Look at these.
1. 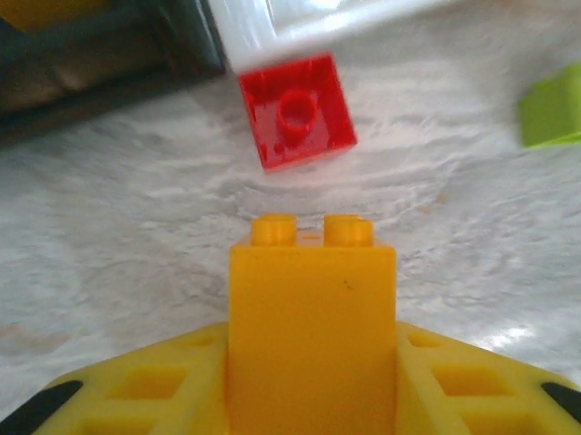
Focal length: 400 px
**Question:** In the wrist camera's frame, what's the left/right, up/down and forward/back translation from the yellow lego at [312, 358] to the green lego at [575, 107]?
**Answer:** right by 8.6 cm, up by 6.0 cm, forward by 5.1 cm

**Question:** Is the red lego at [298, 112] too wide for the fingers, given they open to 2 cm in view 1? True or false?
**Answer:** true

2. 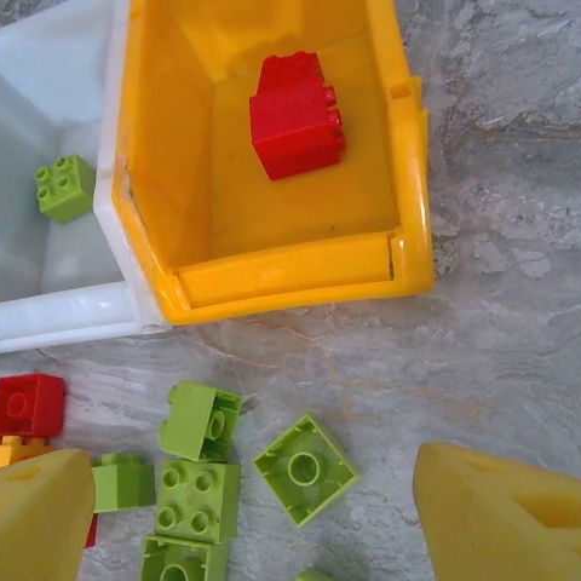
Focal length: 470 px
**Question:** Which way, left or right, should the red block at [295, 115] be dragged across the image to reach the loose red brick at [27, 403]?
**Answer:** left

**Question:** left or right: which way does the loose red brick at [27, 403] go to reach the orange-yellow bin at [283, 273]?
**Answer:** right

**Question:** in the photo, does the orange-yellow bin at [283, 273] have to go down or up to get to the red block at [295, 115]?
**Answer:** up

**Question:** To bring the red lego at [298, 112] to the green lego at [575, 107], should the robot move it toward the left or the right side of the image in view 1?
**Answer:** right

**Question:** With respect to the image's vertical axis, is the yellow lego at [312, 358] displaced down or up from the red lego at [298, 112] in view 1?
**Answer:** down

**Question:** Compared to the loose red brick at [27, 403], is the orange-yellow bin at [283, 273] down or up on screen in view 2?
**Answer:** up

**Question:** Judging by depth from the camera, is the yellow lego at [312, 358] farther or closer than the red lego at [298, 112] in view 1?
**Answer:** closer

